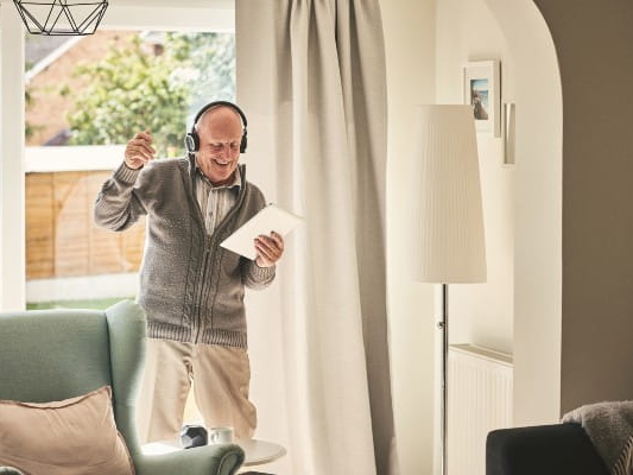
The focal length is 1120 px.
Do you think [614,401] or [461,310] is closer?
[614,401]

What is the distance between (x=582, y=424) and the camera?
318 centimetres

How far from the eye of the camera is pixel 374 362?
4.67 meters

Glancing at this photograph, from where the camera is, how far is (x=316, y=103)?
4.55 meters

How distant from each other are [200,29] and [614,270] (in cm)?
196

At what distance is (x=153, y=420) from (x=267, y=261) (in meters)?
0.70

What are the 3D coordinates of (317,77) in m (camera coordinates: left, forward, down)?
(0.00, 4.55, -0.65)

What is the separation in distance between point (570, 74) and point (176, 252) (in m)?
1.46

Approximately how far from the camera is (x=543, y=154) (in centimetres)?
381

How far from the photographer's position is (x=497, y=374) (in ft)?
14.2

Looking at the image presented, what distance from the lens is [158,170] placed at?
3.92m

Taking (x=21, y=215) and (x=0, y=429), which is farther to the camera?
(x=21, y=215)

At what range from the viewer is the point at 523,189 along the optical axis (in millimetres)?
3908

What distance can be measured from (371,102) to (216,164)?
96 cm

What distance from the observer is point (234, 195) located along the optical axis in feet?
12.9

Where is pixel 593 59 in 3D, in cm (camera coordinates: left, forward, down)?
(-92, 376, -59)

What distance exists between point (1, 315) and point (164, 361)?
0.60m

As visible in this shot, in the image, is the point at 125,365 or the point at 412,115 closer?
the point at 125,365

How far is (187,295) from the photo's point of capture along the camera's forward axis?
12.8 ft

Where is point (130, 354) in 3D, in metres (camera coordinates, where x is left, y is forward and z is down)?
(0.61, 3.67, 0.38)

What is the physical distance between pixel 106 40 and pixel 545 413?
89.3 inches
